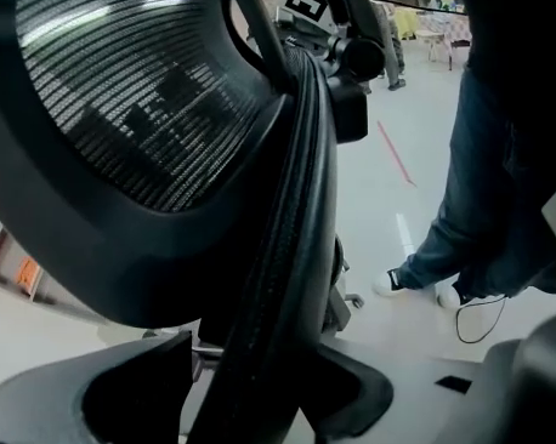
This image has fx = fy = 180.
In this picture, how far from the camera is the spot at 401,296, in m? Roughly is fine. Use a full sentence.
The spot at 401,296 has a depth from the camera of 0.8 meters.
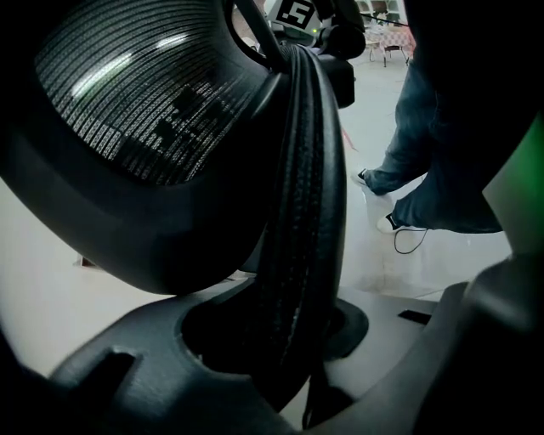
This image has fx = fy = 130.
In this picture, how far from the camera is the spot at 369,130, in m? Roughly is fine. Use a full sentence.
The spot at 369,130 has a depth from the camera of 1.0 meters.
